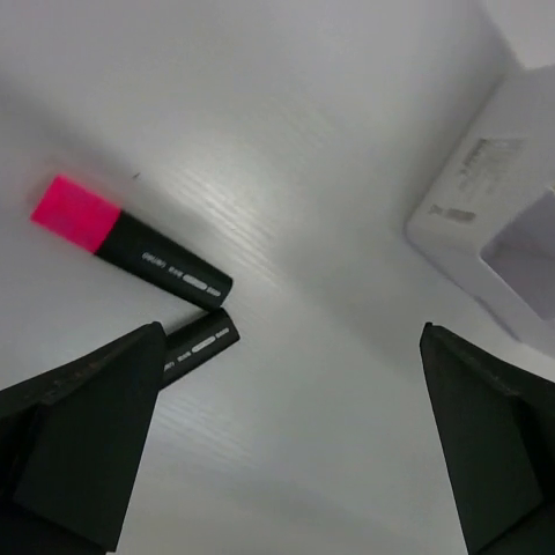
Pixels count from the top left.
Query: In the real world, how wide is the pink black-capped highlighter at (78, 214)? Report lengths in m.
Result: roughly 0.025 m
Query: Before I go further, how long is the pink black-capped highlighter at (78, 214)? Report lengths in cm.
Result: Roughly 10.3 cm.
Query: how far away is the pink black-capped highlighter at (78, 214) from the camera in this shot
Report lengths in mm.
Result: I'd say 213 mm.
